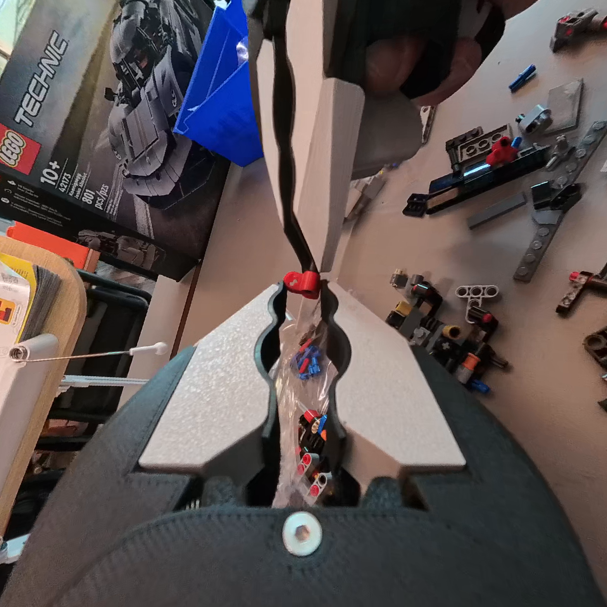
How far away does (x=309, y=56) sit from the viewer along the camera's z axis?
10.7 centimetres

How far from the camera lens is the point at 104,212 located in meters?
0.40

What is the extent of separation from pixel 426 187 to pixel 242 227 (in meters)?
0.26

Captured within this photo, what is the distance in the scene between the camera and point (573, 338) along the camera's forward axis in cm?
15.3

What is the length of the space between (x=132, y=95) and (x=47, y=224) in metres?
0.20

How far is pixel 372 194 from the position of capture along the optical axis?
0.27 meters

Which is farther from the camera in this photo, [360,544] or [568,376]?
[568,376]

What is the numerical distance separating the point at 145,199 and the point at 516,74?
1.384 ft

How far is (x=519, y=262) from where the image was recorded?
0.18m

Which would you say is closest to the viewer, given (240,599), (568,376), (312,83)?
(240,599)

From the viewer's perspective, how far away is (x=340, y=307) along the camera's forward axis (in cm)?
11.3

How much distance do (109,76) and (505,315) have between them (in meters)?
0.52

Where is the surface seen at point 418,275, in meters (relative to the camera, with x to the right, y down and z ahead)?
(0.077, -0.019, 0.211)

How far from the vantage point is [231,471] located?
0.213 ft

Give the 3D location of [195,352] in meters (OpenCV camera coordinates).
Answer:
(-0.032, 0.014, 0.092)

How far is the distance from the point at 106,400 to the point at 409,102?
1.39 meters

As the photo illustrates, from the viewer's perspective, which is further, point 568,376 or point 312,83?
point 568,376

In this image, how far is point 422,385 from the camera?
0.08m

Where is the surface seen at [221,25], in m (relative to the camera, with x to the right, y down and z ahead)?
(-0.118, -0.402, 0.472)

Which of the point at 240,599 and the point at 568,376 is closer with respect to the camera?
the point at 240,599

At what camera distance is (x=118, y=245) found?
440 millimetres

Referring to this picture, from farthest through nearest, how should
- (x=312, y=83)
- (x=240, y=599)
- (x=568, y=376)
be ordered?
(x=568, y=376)
(x=312, y=83)
(x=240, y=599)

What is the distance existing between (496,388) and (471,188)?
129 millimetres
